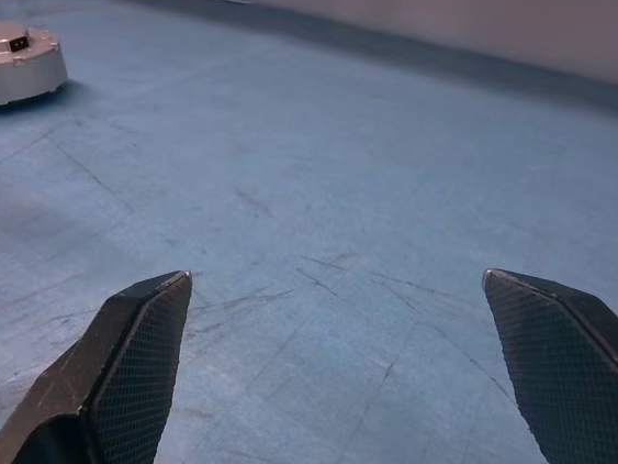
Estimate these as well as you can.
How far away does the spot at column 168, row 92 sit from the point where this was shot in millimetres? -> About 345 millimeters.
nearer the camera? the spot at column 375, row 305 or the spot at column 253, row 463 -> The spot at column 253, row 463.
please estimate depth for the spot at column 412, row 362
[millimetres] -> About 164 millimeters.
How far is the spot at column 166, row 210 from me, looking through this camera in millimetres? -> About 223 millimeters.
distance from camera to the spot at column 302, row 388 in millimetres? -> About 150 millimeters.
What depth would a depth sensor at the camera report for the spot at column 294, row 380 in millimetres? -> About 152 millimeters.
